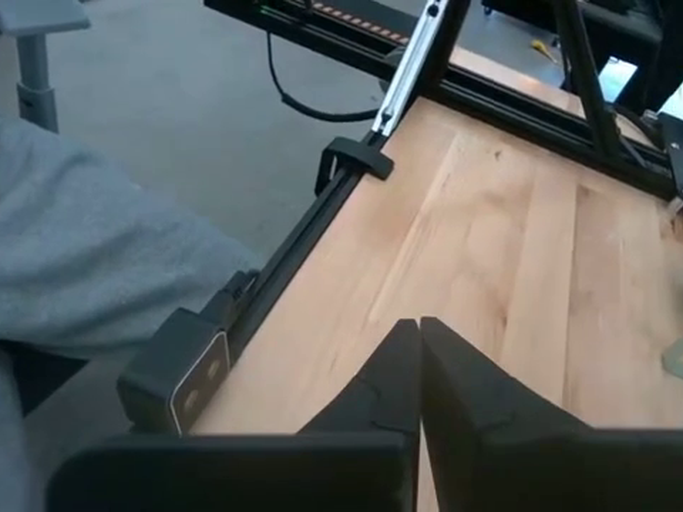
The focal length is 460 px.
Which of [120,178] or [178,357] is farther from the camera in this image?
[120,178]

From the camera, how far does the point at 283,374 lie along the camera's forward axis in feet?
0.88

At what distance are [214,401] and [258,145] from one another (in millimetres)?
1640

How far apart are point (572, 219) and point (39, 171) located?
570 millimetres

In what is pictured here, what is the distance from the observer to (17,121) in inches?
22.89

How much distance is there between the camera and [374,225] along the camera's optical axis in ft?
1.21

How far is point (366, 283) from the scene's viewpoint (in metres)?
0.33

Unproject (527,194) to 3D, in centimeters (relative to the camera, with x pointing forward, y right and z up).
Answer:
(44.1, 18.3, 6.1)

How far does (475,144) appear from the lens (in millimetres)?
483

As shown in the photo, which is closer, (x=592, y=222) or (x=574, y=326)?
(x=574, y=326)

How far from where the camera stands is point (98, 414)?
101.1cm

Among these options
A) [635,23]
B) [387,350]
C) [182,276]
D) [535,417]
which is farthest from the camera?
[635,23]

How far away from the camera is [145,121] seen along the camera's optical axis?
176.4 cm

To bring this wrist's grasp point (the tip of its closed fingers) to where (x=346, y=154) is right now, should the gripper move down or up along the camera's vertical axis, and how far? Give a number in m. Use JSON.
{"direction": "up", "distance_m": 0.110}

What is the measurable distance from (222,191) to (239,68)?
0.86 metres

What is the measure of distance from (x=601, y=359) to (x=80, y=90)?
2025 millimetres

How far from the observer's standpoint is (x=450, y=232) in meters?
0.38

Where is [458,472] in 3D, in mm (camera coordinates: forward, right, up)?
(70, 18, -34)

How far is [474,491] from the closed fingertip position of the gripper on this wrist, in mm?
47

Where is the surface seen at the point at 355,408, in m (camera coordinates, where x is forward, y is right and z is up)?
(0.063, 0.002, -0.021)

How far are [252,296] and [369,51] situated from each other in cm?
36.8

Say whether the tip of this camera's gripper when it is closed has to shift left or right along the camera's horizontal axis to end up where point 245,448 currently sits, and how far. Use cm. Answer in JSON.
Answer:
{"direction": "left", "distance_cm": 2.6}

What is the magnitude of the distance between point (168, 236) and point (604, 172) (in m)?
0.51

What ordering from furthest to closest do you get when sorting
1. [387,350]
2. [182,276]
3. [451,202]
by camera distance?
1. [182,276]
2. [451,202]
3. [387,350]

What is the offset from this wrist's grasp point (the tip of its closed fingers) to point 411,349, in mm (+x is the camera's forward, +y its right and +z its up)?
(-24, -6, 2)

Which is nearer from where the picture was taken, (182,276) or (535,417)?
(535,417)

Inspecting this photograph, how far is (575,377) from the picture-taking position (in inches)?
12.03
